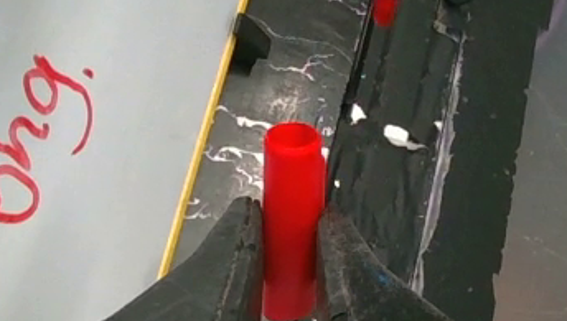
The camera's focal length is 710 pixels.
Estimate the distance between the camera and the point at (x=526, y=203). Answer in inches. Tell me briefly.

Around 18.1 in.

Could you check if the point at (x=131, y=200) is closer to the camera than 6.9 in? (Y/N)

N

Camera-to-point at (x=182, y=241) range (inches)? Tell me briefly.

Its depth is about 15.3 in.

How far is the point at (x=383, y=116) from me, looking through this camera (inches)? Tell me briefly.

That's 17.4 in.

